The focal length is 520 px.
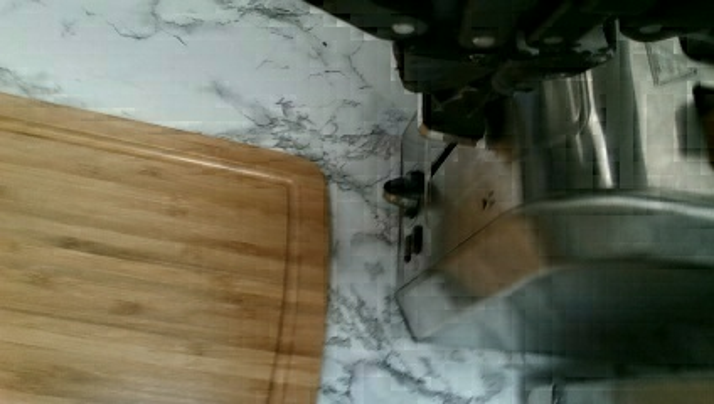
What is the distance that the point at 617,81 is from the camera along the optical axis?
7.57 inches

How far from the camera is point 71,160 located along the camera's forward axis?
30.5 cm

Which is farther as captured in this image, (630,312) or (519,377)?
(519,377)

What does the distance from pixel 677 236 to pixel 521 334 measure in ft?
0.398

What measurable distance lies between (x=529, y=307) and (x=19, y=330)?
0.823 feet

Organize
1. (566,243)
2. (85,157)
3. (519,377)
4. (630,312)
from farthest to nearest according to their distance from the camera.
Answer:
1. (519,377)
2. (85,157)
3. (630,312)
4. (566,243)

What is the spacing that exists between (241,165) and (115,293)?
0.338 ft

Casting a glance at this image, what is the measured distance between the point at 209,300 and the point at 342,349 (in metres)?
0.085

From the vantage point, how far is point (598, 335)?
0.914ft

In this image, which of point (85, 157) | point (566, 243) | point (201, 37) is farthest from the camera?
point (201, 37)

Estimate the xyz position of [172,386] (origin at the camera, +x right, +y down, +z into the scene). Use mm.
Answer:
(-99, 98, 269)

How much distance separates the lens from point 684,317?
0.238 metres

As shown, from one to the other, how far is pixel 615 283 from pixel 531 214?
1.76 inches

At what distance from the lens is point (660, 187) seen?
17.8 centimetres

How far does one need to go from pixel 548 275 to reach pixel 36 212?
0.268 meters

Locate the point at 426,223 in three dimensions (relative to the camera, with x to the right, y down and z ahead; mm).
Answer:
(33, 14, 277)

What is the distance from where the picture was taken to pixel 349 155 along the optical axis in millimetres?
370

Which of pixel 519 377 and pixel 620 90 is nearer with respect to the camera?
pixel 620 90

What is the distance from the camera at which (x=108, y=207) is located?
29.9 centimetres

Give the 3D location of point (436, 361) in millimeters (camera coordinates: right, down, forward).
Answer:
(45, 103, 326)

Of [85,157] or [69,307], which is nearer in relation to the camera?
[69,307]

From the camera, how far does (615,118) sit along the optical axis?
0.614 feet

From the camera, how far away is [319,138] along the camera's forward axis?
1.215 feet
